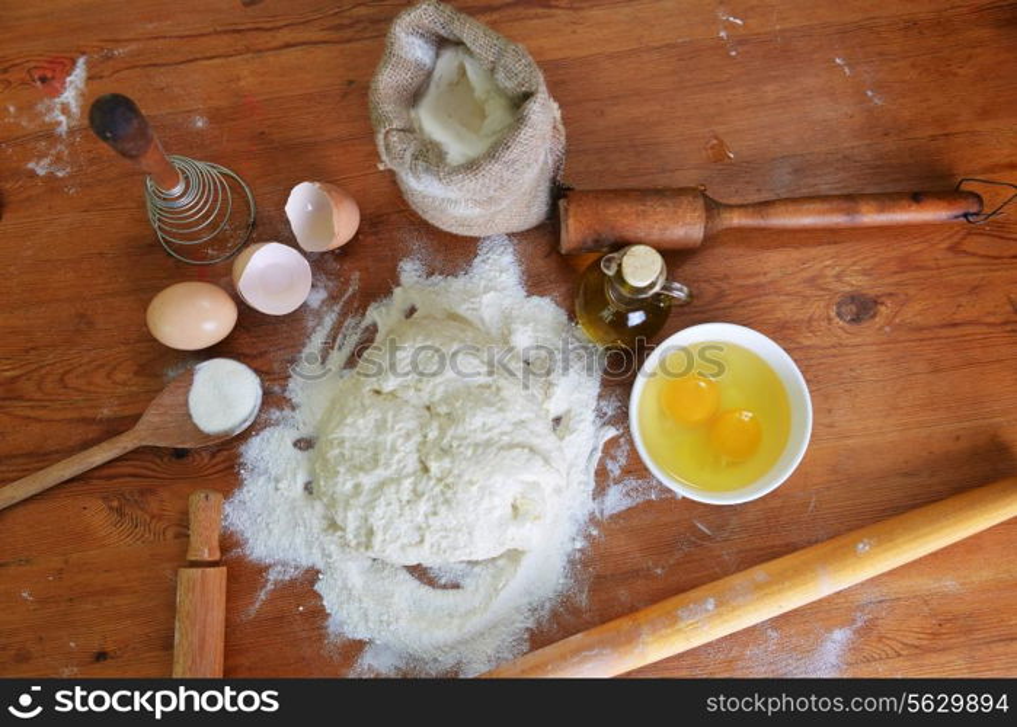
estimated depth of the glass oil bottle (millimeters) = 635
the brown egg @ (191, 316) depth (millimeters) = 667
lens-to-white ceramic bowl distance (millimeters) = 668
measured depth of the wooden rolling pin @ (713, 217) (millimeters) = 678
